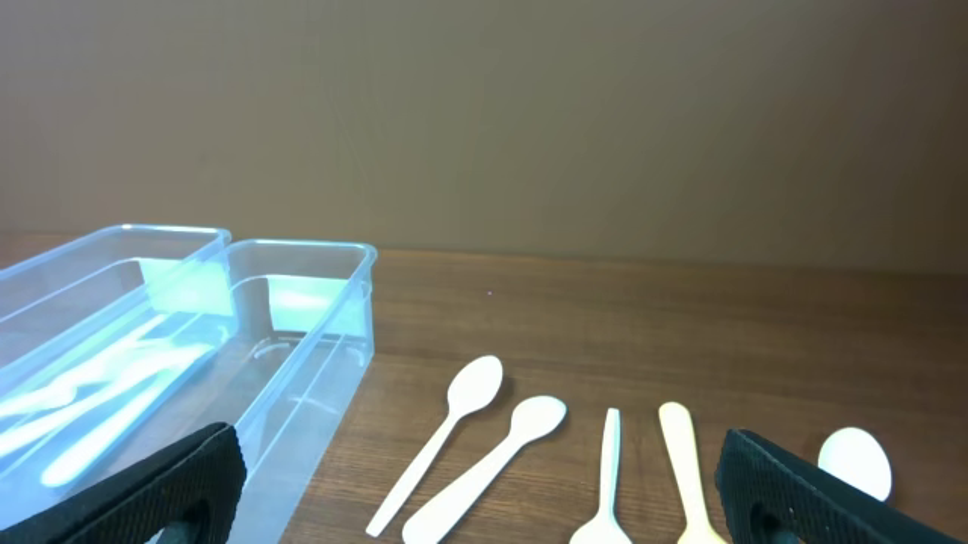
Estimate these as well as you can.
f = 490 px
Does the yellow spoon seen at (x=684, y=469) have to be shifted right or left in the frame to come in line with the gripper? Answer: left
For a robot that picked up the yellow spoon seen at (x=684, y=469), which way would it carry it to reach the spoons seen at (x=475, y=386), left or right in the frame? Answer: left
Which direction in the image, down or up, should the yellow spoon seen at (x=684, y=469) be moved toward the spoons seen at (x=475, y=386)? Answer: up
